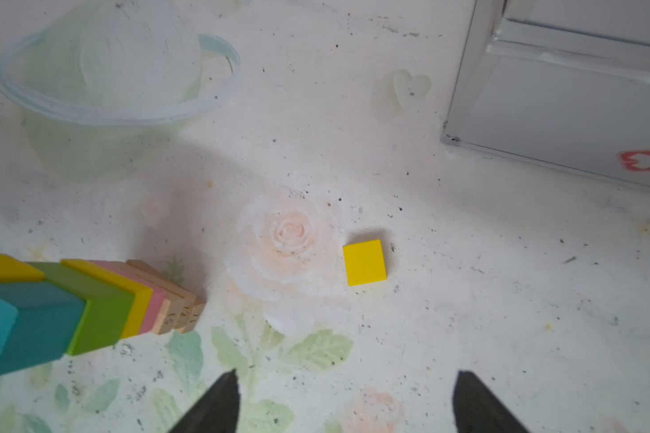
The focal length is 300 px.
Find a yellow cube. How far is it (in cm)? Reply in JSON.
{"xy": [365, 256], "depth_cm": 23.2}
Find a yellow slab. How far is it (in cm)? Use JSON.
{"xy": [91, 270], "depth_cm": 19.7}
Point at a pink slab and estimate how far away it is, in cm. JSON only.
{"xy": [154, 308], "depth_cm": 20.8}
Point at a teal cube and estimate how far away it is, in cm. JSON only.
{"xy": [11, 331], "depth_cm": 12.8}
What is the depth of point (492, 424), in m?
0.070
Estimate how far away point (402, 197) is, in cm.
25.0
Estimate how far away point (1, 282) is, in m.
0.142
